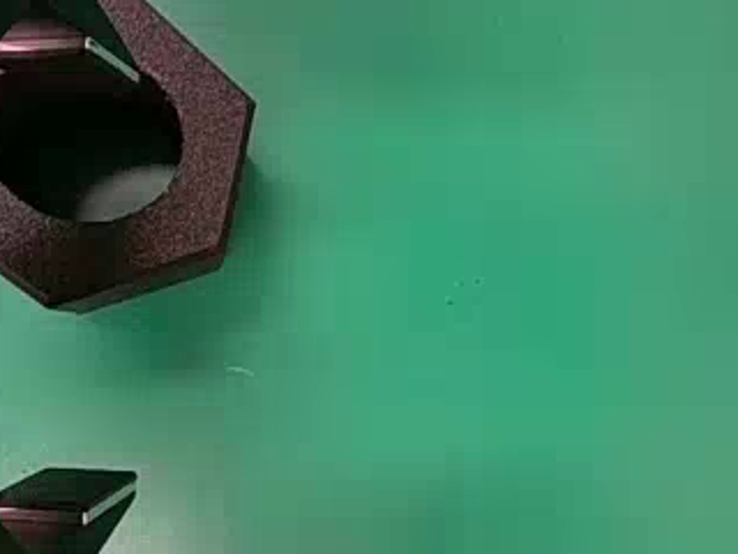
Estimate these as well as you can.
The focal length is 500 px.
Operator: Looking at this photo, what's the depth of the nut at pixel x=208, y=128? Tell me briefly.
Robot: Roughly 16.5 centimetres from the viewpoint.
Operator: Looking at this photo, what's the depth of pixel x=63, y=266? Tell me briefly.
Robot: Roughly 14.9 centimetres from the viewpoint.
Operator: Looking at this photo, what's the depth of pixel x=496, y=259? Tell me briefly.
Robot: Roughly 24.4 centimetres from the viewpoint.
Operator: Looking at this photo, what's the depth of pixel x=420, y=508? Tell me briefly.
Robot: Roughly 21.9 centimetres from the viewpoint.
